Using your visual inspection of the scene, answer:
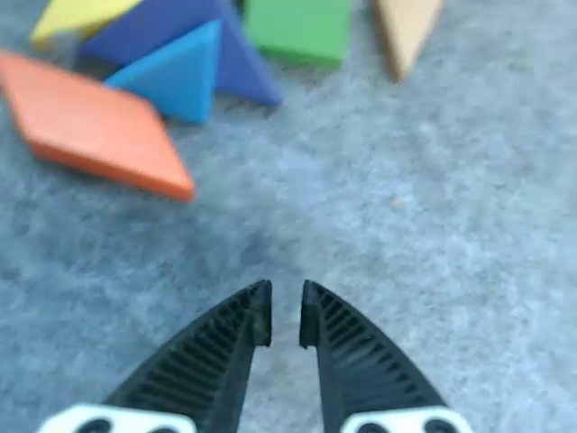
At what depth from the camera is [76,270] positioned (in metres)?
0.120

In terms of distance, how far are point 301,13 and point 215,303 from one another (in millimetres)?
98

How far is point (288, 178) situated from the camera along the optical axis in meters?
0.135

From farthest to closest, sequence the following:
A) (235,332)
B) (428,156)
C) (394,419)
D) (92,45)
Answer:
(428,156)
(92,45)
(235,332)
(394,419)

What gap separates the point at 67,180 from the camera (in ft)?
0.402

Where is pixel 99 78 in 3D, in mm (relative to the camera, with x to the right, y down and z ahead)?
(-62, -43, 127)

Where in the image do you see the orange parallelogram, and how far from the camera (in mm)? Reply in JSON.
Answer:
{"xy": [95, 127], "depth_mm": 115}

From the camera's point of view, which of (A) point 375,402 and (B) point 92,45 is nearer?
(A) point 375,402

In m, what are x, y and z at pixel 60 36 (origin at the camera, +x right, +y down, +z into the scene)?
(-0.072, -0.054, 0.123)

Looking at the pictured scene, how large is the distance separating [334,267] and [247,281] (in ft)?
0.095

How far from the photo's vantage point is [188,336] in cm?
9.6

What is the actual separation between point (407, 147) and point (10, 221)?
12.8cm

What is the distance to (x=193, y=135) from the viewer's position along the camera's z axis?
13.0cm

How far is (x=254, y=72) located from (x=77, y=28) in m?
0.054

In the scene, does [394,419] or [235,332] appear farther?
[235,332]

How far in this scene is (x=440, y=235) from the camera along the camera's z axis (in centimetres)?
14.4

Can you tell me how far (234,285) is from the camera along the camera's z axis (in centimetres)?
12.8

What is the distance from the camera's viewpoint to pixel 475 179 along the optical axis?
14.9cm
